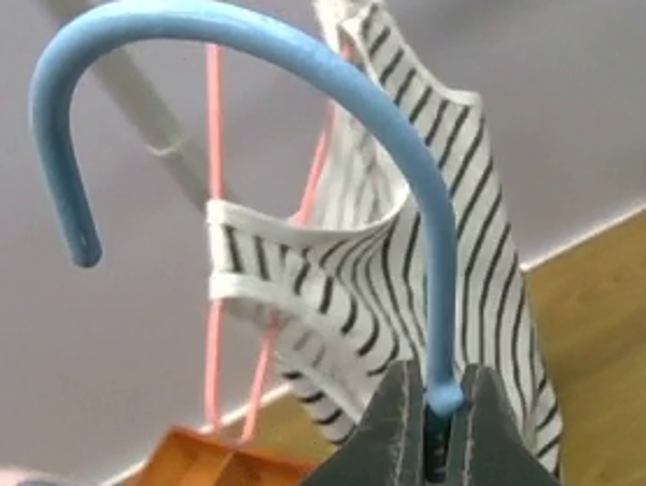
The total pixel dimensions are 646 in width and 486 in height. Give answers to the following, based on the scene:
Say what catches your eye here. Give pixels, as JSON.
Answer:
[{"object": "hanger", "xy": [240, 26]}]

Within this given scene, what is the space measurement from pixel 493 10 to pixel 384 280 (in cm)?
29.3

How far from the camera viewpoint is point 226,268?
0.404 metres

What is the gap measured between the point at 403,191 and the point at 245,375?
417 mm

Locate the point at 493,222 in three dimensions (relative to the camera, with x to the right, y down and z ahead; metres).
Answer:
(0.125, -0.015, 0.657)

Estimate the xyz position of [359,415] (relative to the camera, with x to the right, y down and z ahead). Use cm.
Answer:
(2.0, 9.0, 48.1)

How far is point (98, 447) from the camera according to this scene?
927mm

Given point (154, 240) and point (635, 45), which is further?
point (154, 240)

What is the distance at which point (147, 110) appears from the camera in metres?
0.499

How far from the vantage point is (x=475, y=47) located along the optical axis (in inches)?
28.46

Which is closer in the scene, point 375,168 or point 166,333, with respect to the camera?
point 375,168

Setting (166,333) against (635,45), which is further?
(166,333)

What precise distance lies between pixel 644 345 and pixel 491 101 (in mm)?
242

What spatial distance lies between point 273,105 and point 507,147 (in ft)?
0.675

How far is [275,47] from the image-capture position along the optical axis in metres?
0.103

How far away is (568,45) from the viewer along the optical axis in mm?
730

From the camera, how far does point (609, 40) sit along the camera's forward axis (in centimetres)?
73.1

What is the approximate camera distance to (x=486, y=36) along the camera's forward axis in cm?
71.7
